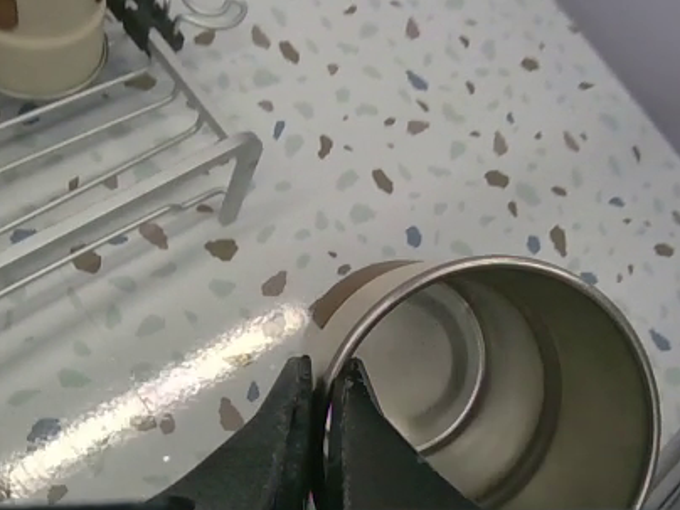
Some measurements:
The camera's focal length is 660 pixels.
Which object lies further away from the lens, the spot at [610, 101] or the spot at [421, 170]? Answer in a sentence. The spot at [610, 101] is the farther one.
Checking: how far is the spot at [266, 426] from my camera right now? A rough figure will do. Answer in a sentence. The depth is 10 cm.
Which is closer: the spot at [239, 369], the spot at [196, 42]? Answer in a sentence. I'd say the spot at [239, 369].
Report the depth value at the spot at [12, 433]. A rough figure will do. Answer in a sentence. I'd say 33 cm.
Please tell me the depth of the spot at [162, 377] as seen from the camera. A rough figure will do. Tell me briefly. Maybe 36 cm.
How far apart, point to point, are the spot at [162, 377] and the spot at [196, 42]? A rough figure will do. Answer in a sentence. They're about 24 cm apart.
